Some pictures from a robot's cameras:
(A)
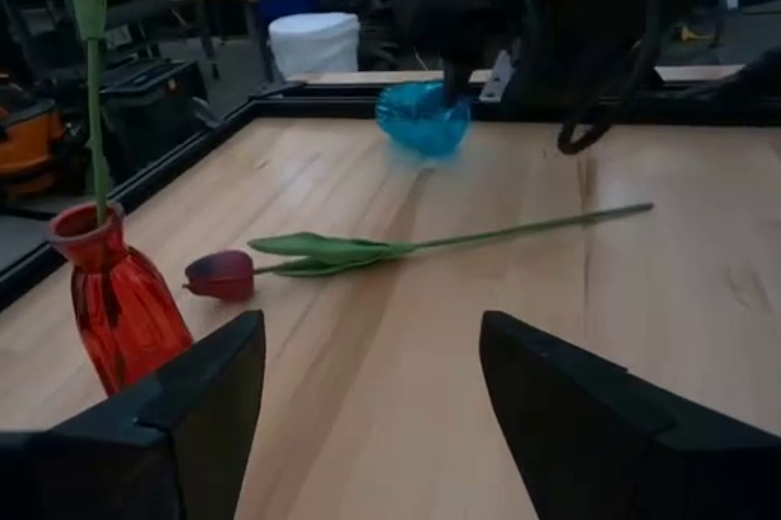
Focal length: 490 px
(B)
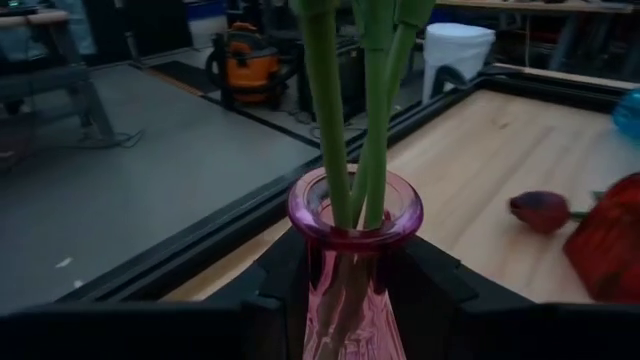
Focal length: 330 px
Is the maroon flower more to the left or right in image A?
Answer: left
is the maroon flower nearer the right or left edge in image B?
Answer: right
